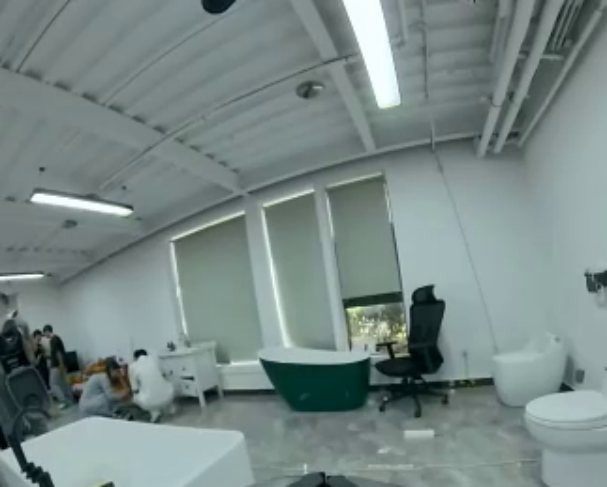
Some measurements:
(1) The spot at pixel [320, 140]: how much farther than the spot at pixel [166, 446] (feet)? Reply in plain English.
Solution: Taking the spot at pixel [166, 446] as the reference, the spot at pixel [320, 140] is farther away by 6.7ft.
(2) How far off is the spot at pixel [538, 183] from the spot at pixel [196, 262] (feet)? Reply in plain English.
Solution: The distance from the spot at pixel [196, 262] to the spot at pixel [538, 183] is 14.1ft.
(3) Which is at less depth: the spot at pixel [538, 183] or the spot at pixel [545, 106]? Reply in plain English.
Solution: In the comparison between the spot at pixel [538, 183] and the spot at pixel [545, 106], the closer to the camera is the spot at pixel [545, 106].
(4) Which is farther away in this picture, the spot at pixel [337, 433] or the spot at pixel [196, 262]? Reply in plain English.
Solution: Of the spot at pixel [337, 433] and the spot at pixel [196, 262], the more distant from the viewpoint is the spot at pixel [196, 262].
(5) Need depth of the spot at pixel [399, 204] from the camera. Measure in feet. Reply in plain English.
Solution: The depth of the spot at pixel [399, 204] is 10.2ft.
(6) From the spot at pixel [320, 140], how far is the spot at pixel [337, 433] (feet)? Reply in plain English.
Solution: The segment joining the spot at pixel [320, 140] and the spot at pixel [337, 433] has a length of 9.4ft.
